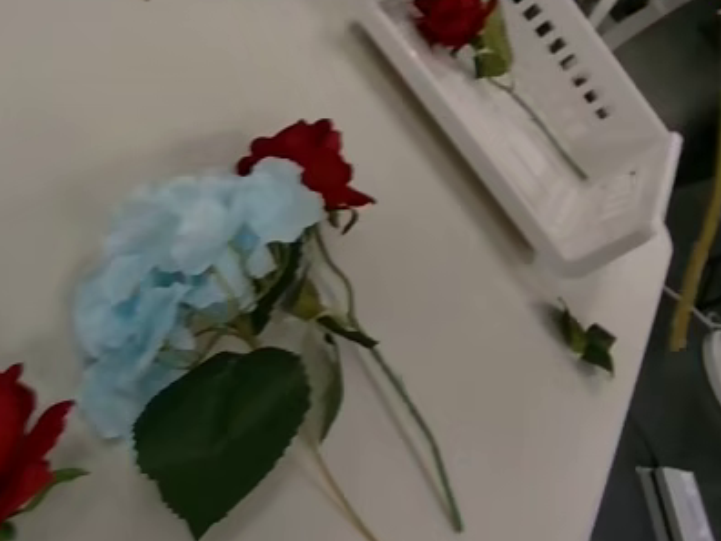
Is a small rightward camera yaw a good way to centre the blue bloom at 210,248? -> no
Which half of the picture would contain the blue bloom at 210,248, right or left, after a flip that keeps the top and bottom edges where they are? -> right
